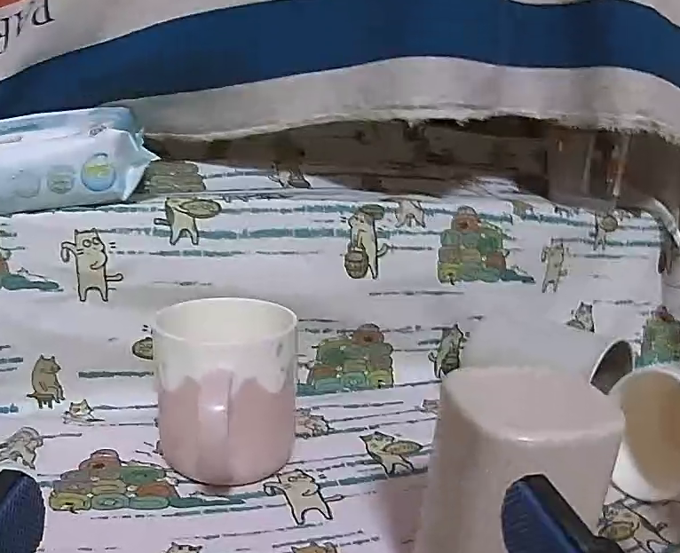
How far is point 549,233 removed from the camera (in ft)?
1.54

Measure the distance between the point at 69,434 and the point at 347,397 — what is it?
0.682 feet

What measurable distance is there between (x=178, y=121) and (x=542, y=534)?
415mm

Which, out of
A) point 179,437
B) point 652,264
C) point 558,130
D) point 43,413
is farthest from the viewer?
point 652,264

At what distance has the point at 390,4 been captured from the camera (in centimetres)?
36.9

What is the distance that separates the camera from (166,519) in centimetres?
25.5

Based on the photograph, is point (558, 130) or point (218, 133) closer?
point (218, 133)

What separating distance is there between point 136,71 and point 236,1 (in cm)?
9.7

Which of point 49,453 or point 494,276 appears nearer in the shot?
point 49,453

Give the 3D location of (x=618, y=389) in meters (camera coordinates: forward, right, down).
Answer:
(0.300, 0.173, 0.065)

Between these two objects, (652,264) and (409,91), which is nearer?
(409,91)

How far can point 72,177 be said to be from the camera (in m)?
0.33

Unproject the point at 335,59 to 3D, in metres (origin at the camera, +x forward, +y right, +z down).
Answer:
(0.405, 0.000, -0.170)

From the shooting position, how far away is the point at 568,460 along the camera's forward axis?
0.541 feet

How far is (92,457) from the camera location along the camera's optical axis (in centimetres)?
30.1

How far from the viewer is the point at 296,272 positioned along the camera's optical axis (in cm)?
38.9

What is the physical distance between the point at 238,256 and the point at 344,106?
0.478 ft

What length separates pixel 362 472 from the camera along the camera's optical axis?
1.035 ft

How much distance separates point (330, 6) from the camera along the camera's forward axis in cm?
38.9

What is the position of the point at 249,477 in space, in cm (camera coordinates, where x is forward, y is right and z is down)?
(29.0, -5.0, 11.3)

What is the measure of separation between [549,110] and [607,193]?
0.10m

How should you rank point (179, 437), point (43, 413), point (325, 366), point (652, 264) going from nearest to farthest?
point (179, 437) → point (43, 413) → point (325, 366) → point (652, 264)

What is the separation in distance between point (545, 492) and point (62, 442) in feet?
1.02
